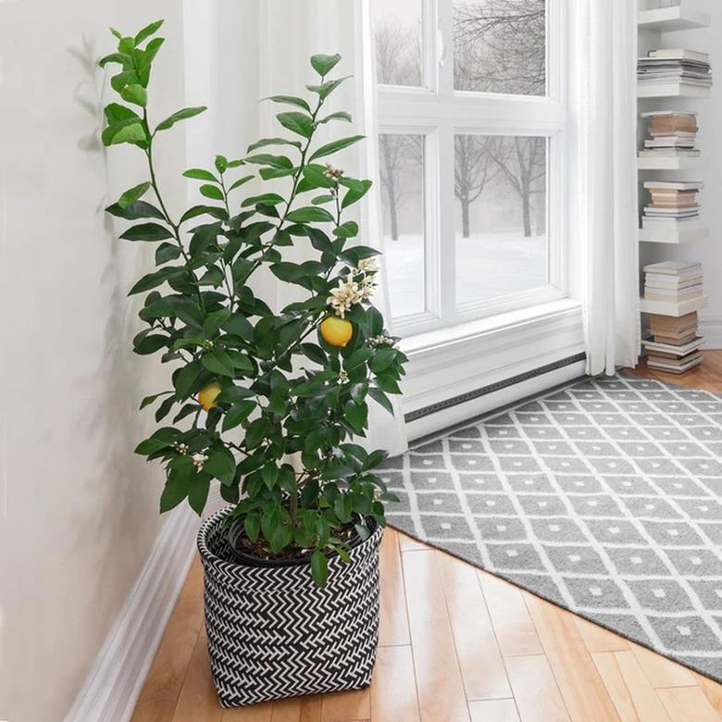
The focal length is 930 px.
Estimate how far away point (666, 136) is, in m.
4.00
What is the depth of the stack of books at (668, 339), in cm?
413.3
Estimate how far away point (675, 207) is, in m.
4.05
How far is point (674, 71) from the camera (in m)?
3.93
